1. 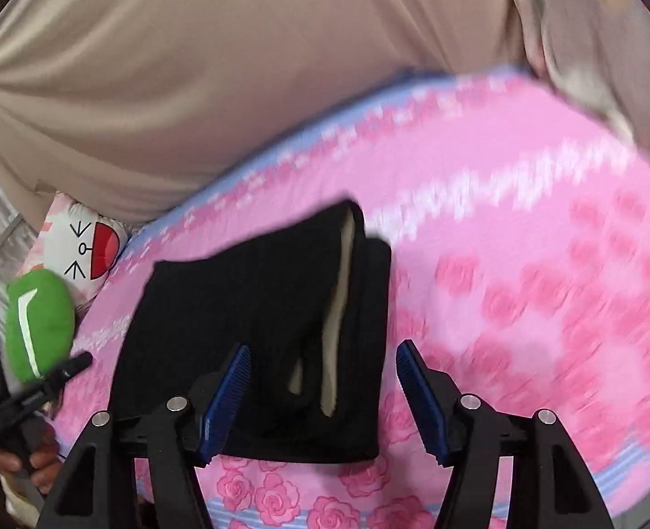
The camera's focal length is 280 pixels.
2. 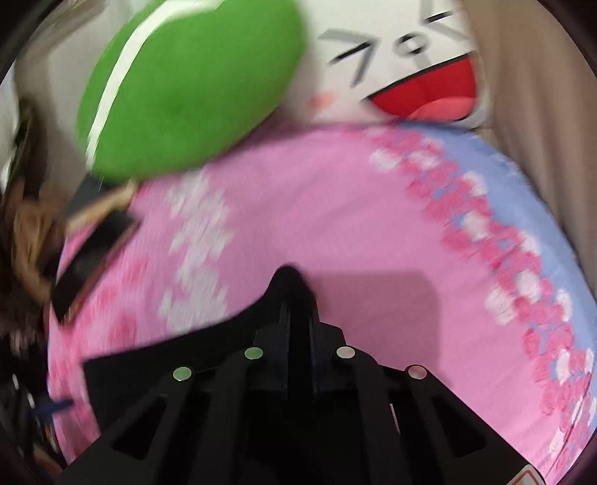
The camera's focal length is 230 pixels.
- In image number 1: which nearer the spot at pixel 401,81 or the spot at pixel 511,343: The spot at pixel 511,343.
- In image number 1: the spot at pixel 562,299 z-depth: 15 cm.
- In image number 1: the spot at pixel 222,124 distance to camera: 49 cm.
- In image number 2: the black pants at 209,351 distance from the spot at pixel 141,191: 24 cm.
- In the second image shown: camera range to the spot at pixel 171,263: 18 cm.
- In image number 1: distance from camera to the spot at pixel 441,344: 18 cm.
